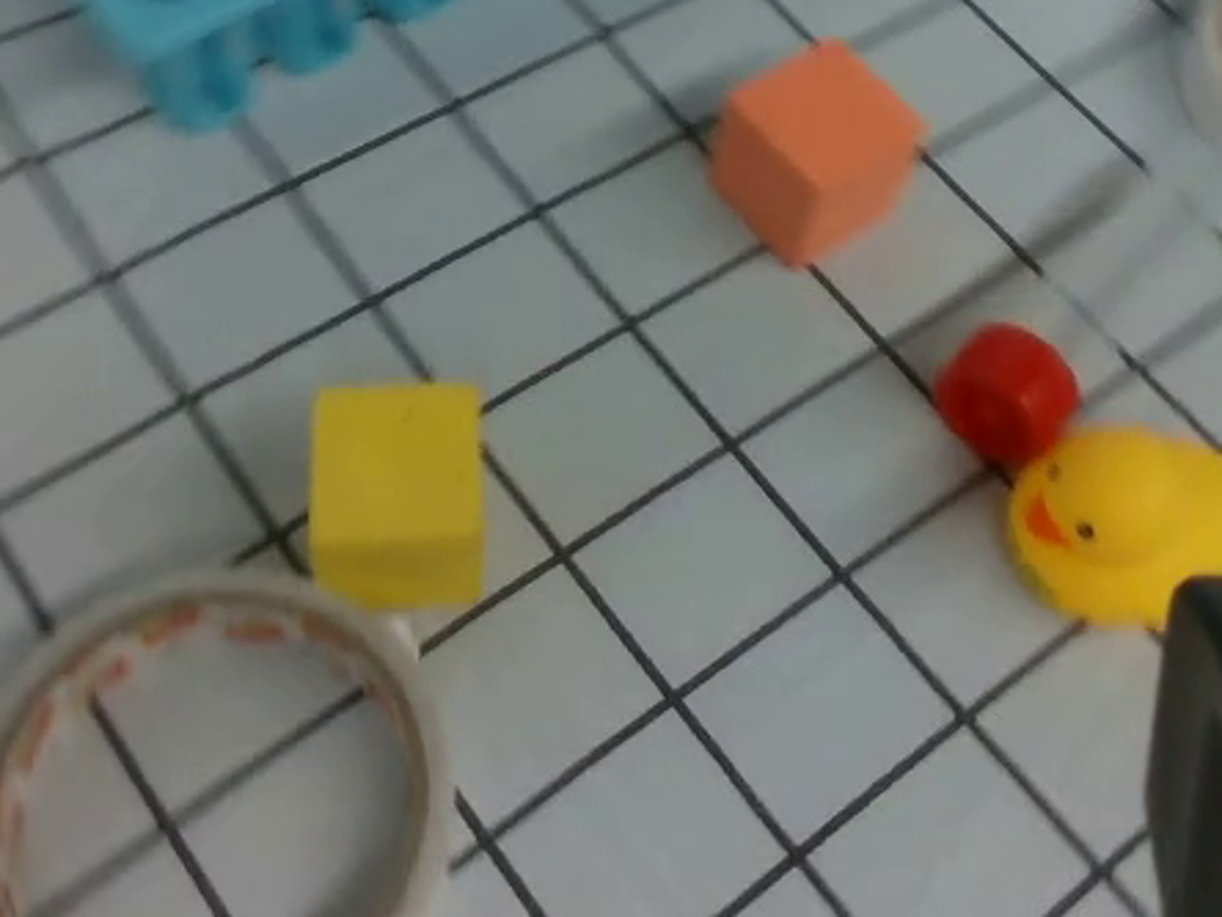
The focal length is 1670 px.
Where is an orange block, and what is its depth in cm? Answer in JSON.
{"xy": [818, 139], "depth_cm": 40.0}
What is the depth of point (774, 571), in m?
0.374
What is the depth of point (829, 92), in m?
0.408
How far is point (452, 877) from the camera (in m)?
0.333
